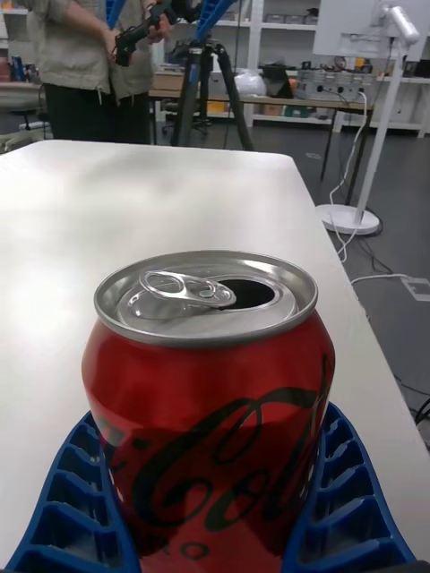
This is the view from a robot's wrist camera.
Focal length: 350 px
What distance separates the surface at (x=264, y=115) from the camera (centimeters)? around 536.8 centimeters
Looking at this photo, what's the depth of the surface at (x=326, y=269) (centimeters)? around 37.2 centimeters
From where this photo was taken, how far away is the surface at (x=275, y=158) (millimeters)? around 784 millimeters
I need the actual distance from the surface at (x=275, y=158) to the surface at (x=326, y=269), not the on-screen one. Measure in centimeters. around 49.2 centimeters
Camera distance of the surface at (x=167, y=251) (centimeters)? around 39.2 centimeters
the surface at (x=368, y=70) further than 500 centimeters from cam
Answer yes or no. no
